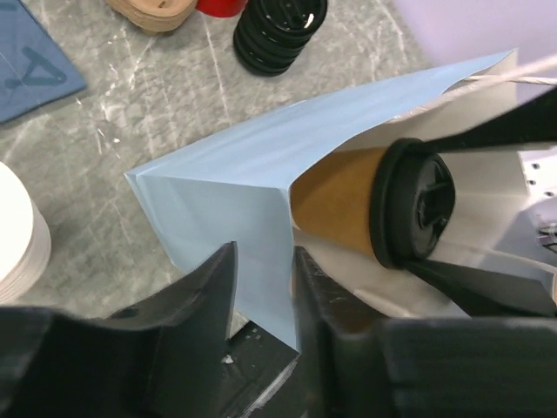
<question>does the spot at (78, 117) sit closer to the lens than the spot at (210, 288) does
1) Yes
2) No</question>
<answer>2)</answer>
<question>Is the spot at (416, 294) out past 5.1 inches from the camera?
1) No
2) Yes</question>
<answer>2)</answer>
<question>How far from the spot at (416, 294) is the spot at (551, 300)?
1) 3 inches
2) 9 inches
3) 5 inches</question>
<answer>1)</answer>
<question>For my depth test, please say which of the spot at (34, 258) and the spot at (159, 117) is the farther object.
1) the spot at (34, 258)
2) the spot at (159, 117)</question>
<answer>2)</answer>
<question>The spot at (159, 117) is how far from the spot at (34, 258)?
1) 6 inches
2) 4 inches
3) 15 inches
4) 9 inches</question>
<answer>4)</answer>
